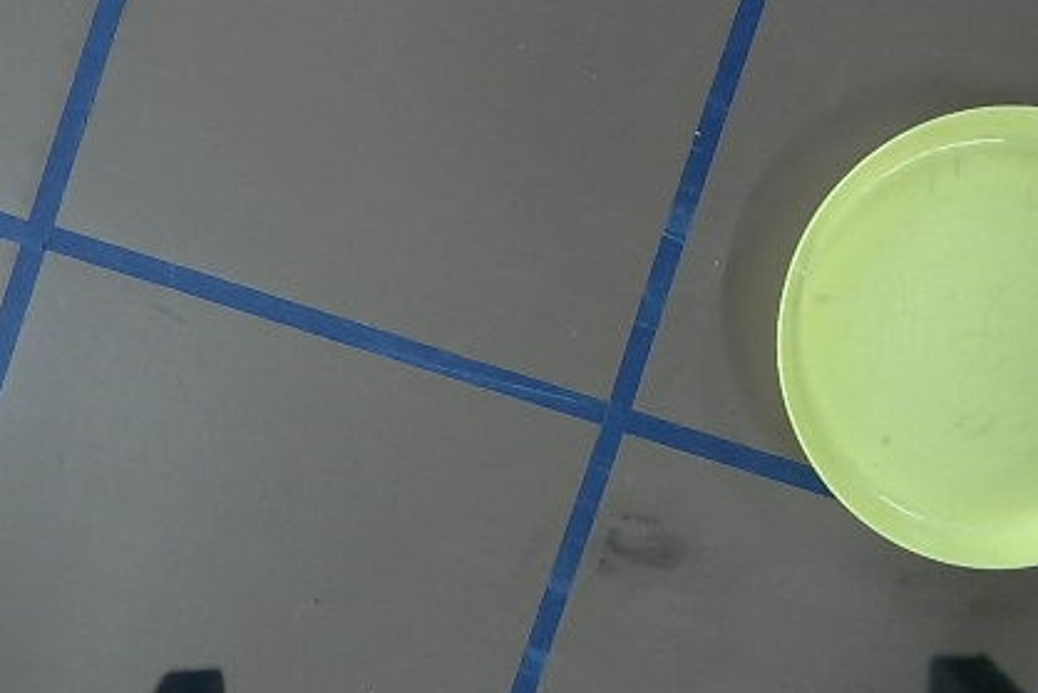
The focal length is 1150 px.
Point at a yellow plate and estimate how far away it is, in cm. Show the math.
Location: (1004, 341)
Edge pixels: (1004, 108), (1004, 567)
Apparent size = 567 - 108 = 459 px
Physical size ≈ 18.5 cm
Depth = focal length · physical size / apparent size = 1150 · 18.5 / 459 = 46.4 cm
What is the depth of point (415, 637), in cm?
47.0
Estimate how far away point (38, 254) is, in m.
0.456
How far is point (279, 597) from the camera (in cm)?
46.7
